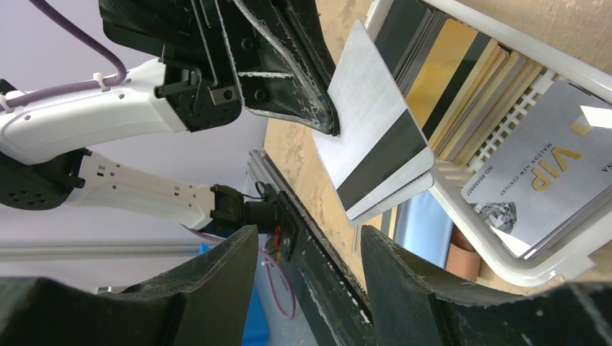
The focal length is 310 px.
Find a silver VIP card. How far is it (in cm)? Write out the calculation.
Position in the image: (538, 185)
Edges: (509, 135), (595, 208)
Span in the image = √((595 − 509)² + (208 − 135)²) = 113 px
Actual span ≈ 5.6 cm
Distance from the camera = focal length × actual span / span in the image = 310 × 5.6 / 113 = 15.4 cm
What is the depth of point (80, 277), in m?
0.762
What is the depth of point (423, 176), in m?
0.101
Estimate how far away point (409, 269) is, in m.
0.087
